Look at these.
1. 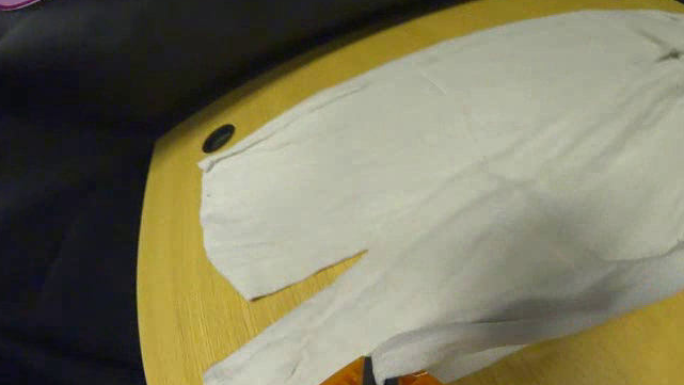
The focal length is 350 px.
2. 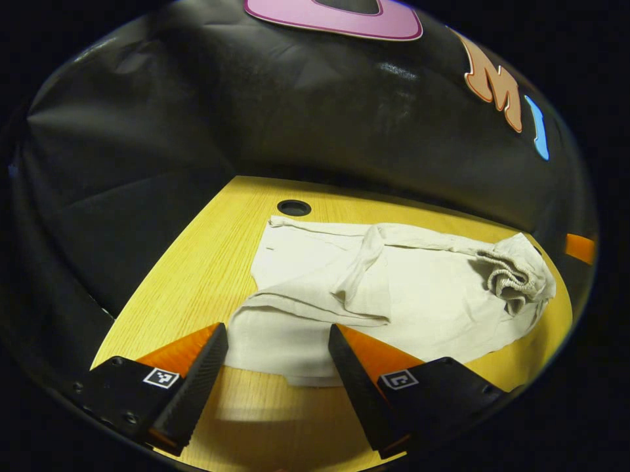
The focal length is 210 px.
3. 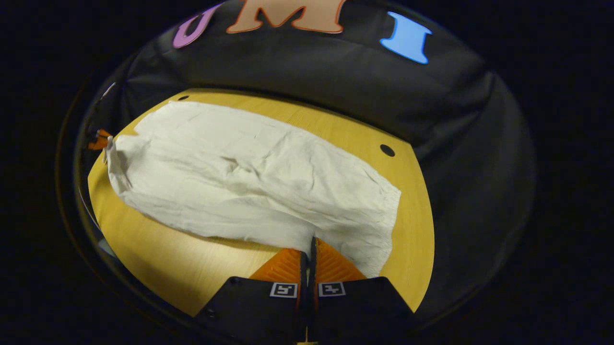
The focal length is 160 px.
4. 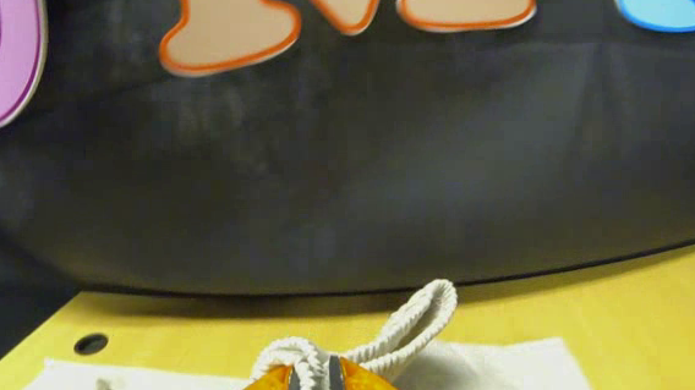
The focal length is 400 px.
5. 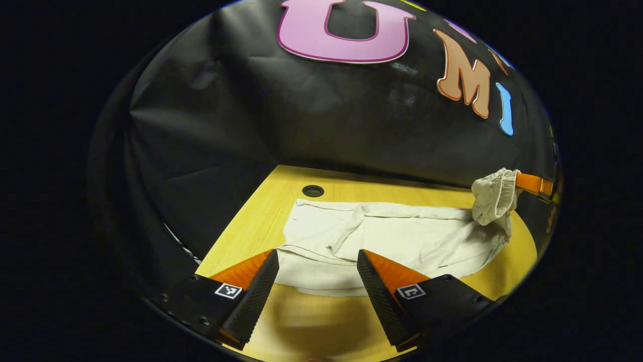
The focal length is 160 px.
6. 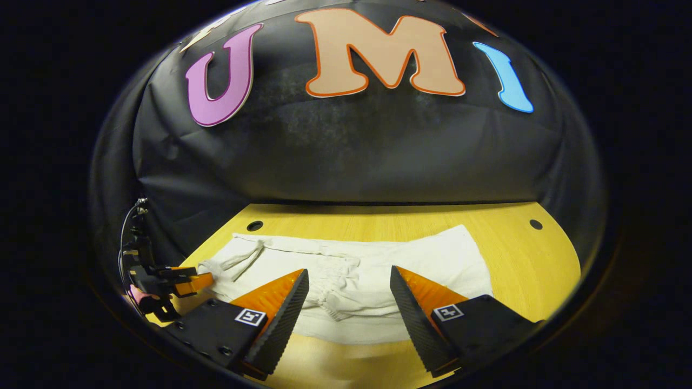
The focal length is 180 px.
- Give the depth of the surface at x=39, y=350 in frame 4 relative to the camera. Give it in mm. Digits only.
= 341
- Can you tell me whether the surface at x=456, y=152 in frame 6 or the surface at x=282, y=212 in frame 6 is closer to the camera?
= surface at x=456, y=152 in frame 6
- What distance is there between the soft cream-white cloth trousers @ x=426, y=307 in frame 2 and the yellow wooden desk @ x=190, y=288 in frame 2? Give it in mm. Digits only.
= 219
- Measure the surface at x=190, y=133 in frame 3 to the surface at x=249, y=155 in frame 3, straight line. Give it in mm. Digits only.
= 175
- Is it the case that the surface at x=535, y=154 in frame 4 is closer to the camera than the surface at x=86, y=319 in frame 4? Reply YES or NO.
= YES
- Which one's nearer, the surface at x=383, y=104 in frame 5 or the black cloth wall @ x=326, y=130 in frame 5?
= surface at x=383, y=104 in frame 5
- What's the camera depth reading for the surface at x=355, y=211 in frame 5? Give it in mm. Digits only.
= 278
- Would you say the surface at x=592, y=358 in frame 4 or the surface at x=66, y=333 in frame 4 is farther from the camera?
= surface at x=66, y=333 in frame 4
